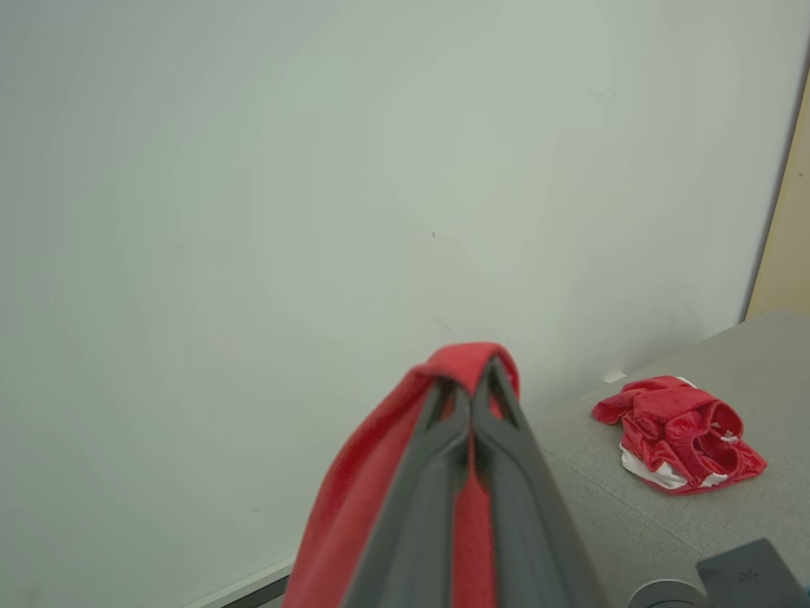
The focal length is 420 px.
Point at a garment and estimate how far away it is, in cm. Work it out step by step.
Pixel: (684, 450)
Edge pixels: (643, 380), (711, 489)
Size in the image = √((711 − 643)² + (489 − 380)²) = 128 px
Physical size ≈ 16.4 cm
Distance from the camera = focal length × physical size / size in the image = 420 × 16.4 / 128 = 53.8 cm
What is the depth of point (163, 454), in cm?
55.9
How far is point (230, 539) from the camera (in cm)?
65.7
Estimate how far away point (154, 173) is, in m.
0.466
